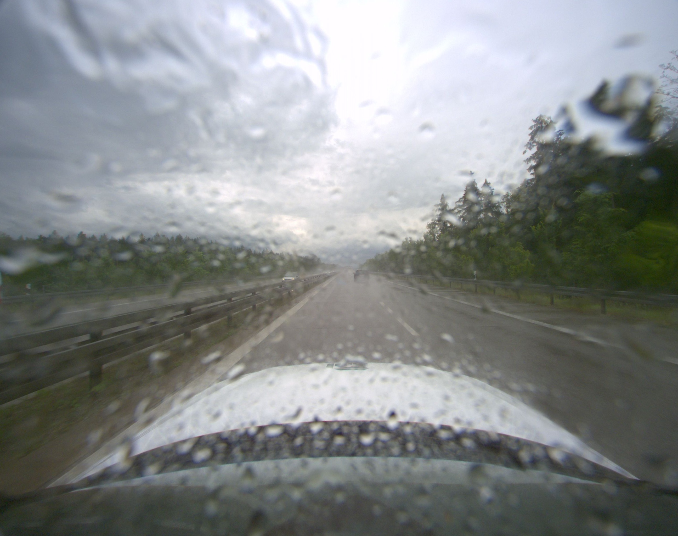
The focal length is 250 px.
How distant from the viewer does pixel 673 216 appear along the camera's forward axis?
72.3 ft

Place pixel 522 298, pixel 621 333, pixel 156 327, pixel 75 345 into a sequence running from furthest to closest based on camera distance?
pixel 522 298
pixel 621 333
pixel 156 327
pixel 75 345

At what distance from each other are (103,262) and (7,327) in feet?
51.4

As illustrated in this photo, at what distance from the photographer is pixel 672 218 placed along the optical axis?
22.1m

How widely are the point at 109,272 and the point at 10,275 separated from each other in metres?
15.2

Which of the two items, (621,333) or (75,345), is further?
(621,333)

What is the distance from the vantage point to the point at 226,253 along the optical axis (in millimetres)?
39977

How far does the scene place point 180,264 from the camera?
3003cm

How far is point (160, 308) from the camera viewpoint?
181 inches

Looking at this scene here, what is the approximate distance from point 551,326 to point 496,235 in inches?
604

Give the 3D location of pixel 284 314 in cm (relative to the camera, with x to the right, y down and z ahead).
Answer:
(-201, 162, 861)

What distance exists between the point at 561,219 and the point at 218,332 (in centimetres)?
1746

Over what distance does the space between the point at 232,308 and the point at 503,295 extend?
1435 cm

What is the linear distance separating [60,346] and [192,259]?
3334cm

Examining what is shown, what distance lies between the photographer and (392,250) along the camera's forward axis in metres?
41.8

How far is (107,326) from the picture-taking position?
351 cm

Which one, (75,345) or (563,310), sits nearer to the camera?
(75,345)

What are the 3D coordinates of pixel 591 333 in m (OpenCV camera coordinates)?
(5.61, 1.49, 5.75)

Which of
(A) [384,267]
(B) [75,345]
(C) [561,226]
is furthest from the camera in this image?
(A) [384,267]

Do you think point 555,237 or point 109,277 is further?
point 109,277

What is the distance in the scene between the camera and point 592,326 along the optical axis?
639cm

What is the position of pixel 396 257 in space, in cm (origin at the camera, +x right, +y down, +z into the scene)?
(860, -150, 4169)

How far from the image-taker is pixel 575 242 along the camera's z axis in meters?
12.4
